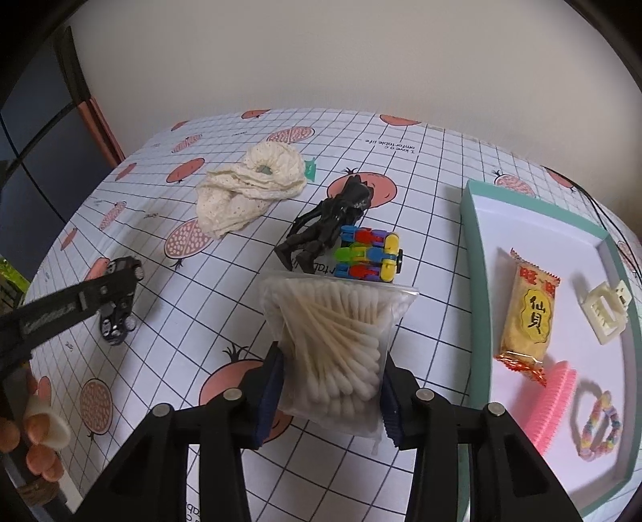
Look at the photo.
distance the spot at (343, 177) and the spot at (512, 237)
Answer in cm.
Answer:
18.5 cm
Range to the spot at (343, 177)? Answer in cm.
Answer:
25.0 cm
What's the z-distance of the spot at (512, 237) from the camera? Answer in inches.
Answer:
7.2 in
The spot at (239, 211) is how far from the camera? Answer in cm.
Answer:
20.8 cm
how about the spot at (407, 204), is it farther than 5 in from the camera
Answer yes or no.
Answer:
Yes
